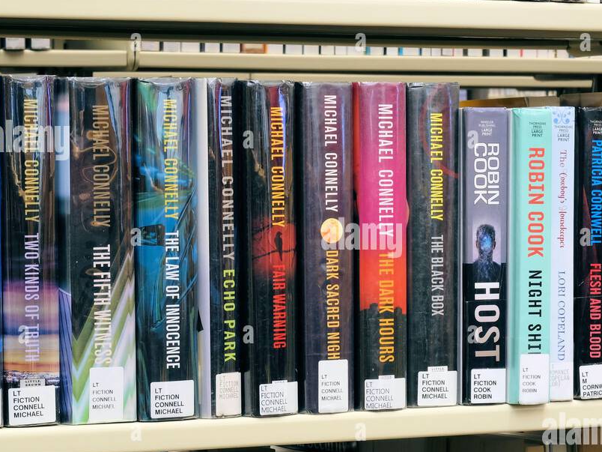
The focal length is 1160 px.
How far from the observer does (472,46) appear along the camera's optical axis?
1619 millimetres

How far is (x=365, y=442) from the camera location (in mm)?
1419

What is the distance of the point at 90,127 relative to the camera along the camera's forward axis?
1069 millimetres

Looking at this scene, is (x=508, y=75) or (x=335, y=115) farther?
(x=508, y=75)

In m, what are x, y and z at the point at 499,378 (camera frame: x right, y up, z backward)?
(0.20, -0.16, -1.18)

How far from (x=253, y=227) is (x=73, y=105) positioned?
20 centimetres

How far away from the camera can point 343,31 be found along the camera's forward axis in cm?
144

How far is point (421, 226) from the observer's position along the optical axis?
116cm

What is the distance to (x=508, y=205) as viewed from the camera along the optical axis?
118 cm

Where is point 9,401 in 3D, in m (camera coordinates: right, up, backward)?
(-0.26, -0.16, -1.05)

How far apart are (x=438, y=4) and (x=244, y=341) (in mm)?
381

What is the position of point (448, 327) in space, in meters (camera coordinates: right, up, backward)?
(0.15, -0.10, -1.16)

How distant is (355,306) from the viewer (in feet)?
3.77

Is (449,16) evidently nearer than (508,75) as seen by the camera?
Yes

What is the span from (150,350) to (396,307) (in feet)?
0.81

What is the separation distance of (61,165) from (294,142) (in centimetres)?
22

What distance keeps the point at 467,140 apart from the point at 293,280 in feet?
0.75

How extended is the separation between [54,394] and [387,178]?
0.38 meters

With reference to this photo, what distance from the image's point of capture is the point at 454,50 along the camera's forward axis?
2476 mm

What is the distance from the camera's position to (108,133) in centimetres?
107
